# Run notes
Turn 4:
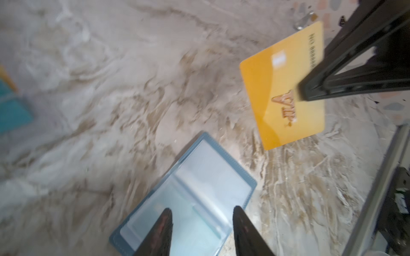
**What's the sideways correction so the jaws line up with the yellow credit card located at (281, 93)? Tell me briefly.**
Estimate: 6.3 centimeters right.

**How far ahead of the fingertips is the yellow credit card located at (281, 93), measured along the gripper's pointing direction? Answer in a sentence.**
It's 5.3 centimeters.

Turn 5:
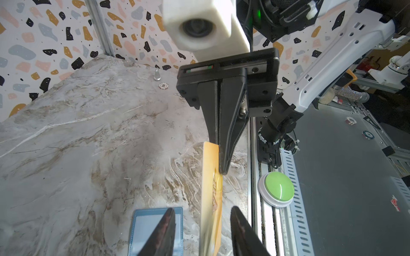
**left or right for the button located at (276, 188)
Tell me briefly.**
Confirmed: right.

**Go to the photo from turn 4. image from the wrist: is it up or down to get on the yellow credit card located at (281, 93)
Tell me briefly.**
Up, in the image.

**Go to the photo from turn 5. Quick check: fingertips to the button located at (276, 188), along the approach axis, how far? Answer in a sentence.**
I'd say 20.4 centimeters.

